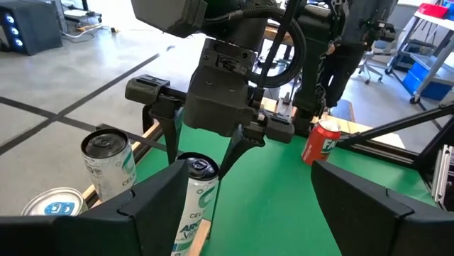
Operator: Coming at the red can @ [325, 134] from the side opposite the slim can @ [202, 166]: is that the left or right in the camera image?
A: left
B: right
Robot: B: right
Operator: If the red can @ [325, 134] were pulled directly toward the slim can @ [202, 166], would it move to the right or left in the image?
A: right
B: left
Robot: B: left
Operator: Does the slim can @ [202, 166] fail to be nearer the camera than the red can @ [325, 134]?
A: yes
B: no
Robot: B: no
